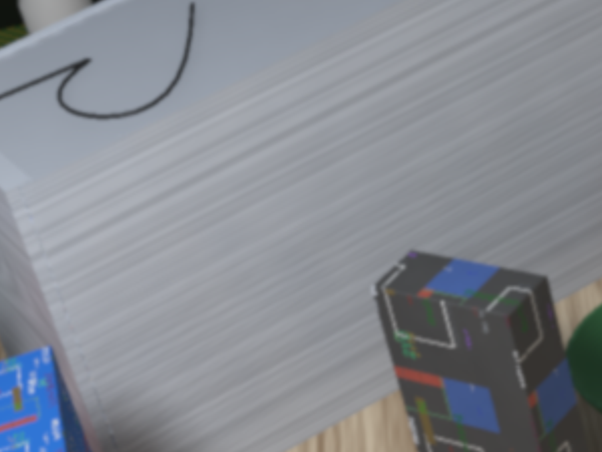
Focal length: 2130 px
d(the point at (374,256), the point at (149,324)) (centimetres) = 16
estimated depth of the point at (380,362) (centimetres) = 141
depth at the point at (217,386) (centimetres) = 136
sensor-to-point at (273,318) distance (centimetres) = 136
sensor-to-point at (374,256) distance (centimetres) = 138
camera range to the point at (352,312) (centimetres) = 139
